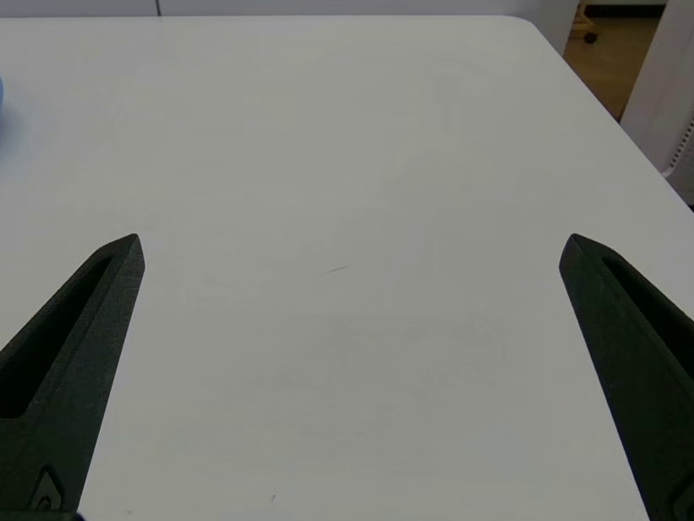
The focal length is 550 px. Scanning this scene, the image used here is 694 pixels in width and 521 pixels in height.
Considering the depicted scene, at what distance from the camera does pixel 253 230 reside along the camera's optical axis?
13.03 inches

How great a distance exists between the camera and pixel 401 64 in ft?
1.644

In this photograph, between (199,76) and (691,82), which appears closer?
(199,76)

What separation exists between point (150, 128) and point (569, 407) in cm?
34.2

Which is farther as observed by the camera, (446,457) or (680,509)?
(446,457)

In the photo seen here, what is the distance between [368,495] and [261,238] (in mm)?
163

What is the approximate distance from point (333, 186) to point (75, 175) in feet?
0.586

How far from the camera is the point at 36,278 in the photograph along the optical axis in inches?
11.63

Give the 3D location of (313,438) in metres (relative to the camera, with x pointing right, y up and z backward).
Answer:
(-0.015, -0.078, -0.238)

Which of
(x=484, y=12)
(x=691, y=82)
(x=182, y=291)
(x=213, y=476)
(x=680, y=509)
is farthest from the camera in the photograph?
(x=691, y=82)

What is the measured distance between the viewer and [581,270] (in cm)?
12.4

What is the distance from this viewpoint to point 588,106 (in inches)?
18.01

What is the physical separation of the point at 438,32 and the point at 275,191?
302mm

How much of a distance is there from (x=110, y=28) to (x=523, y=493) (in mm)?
565

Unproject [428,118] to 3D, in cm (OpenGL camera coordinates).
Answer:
(6.2, 10.9, -43.3)

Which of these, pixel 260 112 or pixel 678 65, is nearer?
pixel 260 112

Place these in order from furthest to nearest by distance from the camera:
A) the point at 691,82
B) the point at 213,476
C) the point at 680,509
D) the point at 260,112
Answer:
the point at 691,82 > the point at 260,112 > the point at 213,476 > the point at 680,509

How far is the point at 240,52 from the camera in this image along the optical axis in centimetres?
51.5

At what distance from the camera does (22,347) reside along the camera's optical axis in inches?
3.39

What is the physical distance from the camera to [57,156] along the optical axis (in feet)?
1.245

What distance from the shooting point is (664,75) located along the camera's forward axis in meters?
1.323

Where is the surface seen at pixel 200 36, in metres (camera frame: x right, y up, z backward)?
(-0.147, 0.224, -0.541)

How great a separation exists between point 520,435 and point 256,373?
0.401ft
